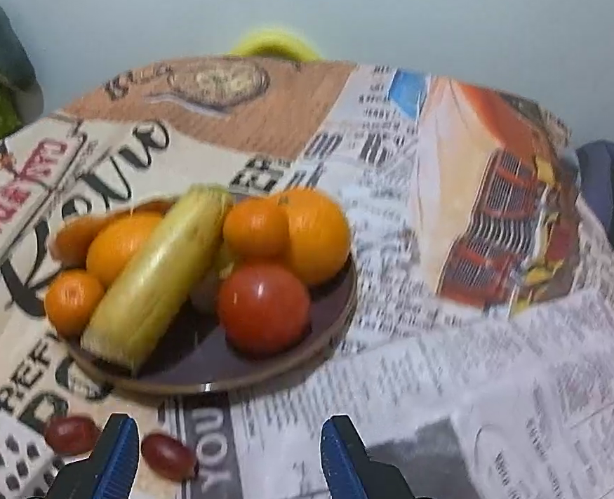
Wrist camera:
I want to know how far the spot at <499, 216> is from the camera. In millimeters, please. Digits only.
359
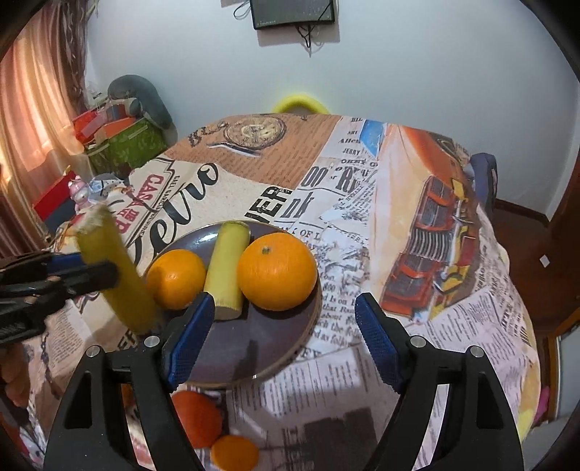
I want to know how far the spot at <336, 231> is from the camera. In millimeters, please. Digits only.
259
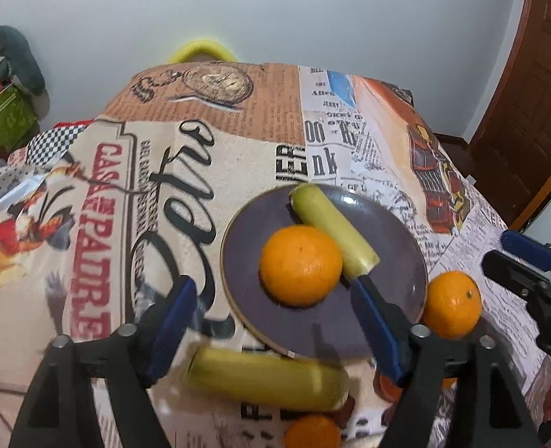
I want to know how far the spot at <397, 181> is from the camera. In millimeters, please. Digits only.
324
